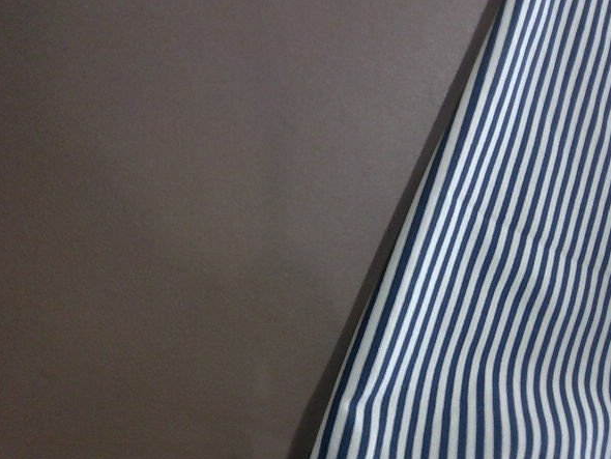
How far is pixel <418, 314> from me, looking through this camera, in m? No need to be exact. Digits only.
0.18
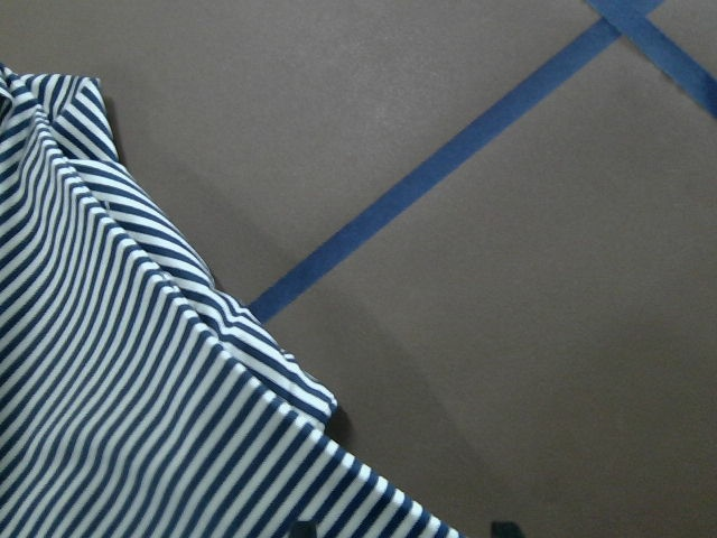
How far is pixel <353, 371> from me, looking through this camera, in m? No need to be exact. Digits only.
0.19
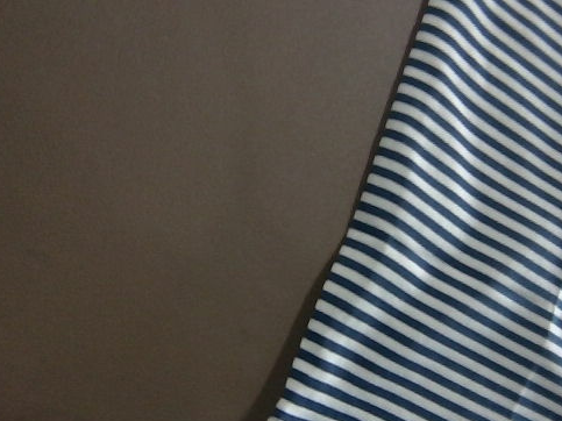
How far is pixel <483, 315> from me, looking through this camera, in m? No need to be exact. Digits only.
0.19
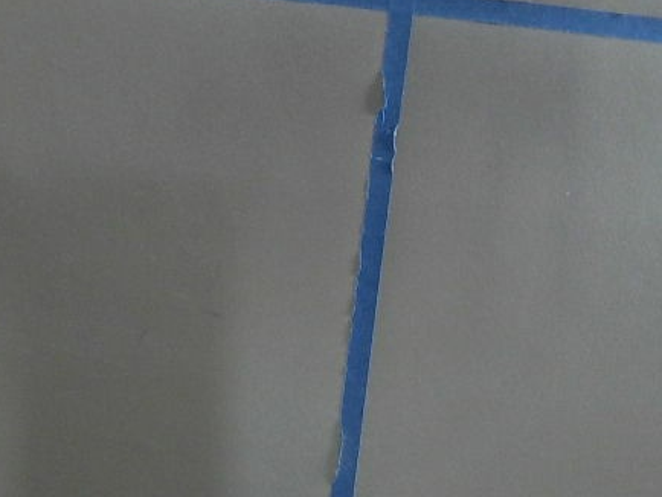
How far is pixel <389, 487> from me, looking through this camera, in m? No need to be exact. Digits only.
0.32
